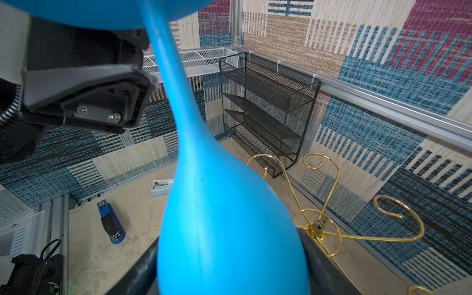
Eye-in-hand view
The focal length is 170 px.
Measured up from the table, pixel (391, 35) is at 49 centimetres.
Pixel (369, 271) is 0 centimetres above the table.
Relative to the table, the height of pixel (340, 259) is 0 centimetres.
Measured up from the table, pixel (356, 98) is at 37 centimetres.
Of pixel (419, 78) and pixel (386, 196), pixel (386, 196) is lower.
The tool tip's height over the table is 43 centimetres.
